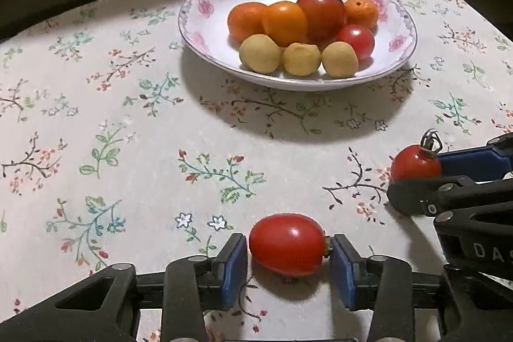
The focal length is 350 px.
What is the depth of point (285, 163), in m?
0.208
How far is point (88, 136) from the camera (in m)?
0.207
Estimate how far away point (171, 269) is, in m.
0.097
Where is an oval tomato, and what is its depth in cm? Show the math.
Location: (287, 251)
Edges: (287, 213), (287, 276)
Size in pixels = 276 - 213 = 63 px
True size ≈ 2.7 cm
Distance = focal length * true size / size in pixels = 350 * 2.7 / 63 = 15.0 cm
